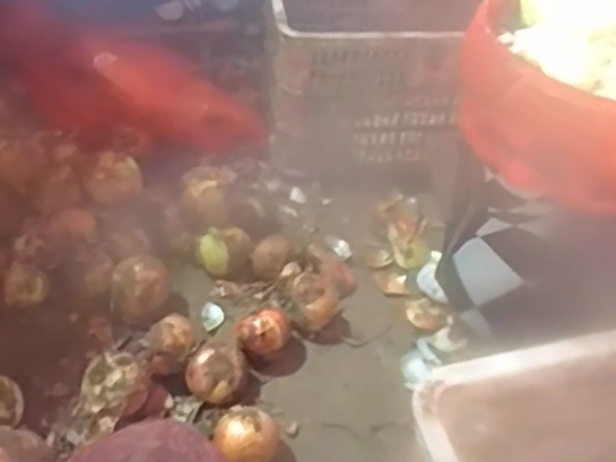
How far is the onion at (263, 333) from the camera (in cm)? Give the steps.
Opposite edges: (236, 333), (291, 333)
True span ≈ 7.5 cm
Apparent span = 291 - 236 = 55 px
Focal length ≈ 700 px
Distance from the camera = focal length · true span / apparent span = 700 · 7.5 / 55 = 95.5 cm
